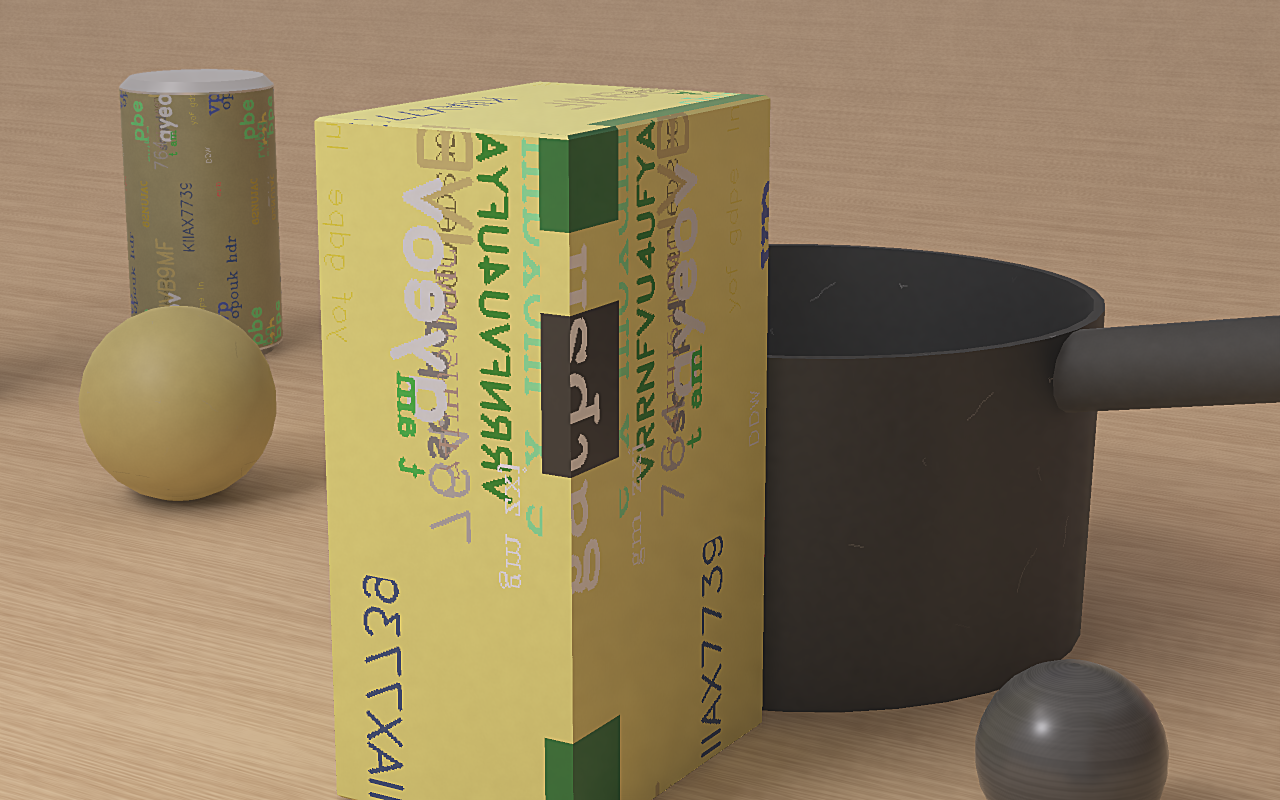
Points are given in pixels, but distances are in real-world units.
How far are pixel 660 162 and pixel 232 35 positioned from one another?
89.99 inches

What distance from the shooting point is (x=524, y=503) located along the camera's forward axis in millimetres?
500

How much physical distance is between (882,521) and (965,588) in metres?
0.03

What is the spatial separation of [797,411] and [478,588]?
0.354 ft

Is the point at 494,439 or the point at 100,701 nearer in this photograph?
the point at 494,439

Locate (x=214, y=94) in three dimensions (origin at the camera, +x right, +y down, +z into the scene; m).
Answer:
(-0.180, -0.129, 0.971)

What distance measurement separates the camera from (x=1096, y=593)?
27.31 inches

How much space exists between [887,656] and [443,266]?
0.17 m

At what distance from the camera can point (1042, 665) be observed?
0.51 meters

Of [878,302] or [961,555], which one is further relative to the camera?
[878,302]

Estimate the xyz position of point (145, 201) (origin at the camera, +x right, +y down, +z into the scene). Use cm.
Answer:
(-21.2, -8.5, 98.6)

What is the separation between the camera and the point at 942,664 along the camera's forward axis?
0.60 meters

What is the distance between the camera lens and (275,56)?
8.017ft

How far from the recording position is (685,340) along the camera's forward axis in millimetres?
530

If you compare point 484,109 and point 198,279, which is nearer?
point 484,109

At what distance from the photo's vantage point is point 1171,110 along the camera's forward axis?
6.396 feet

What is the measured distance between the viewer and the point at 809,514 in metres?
0.58
